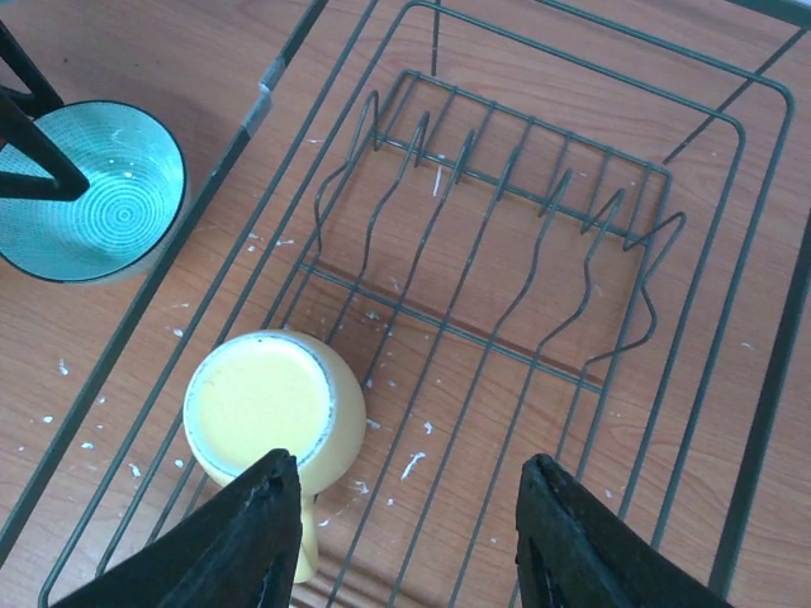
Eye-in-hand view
How far would the fingers have to move in a straight line to touch the dish rack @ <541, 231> in metres? Number only. Answer: 0.273
am i left of the mug @ <271, 389> Answer: No.
Would the mug @ <271, 389> remain out ahead of the end effector after it moves 0.033 m forward? Answer: Yes.
